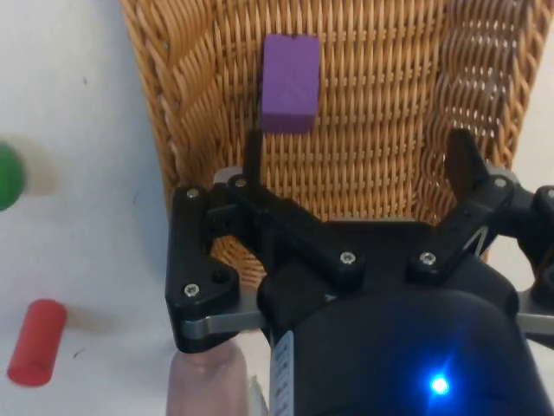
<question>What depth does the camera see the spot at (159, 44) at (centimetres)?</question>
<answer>24.0 cm or so.</answer>
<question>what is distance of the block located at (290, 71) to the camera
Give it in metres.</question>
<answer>Maybe 0.285 m.</answer>
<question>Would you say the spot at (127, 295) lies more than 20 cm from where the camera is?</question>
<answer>yes</answer>
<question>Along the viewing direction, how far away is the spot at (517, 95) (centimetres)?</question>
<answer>The depth is 27.5 cm.</answer>
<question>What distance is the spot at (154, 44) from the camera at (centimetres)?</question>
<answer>About 23.7 cm from the camera.</answer>
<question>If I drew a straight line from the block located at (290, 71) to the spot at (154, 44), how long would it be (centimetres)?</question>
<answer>About 7.8 cm.</answer>
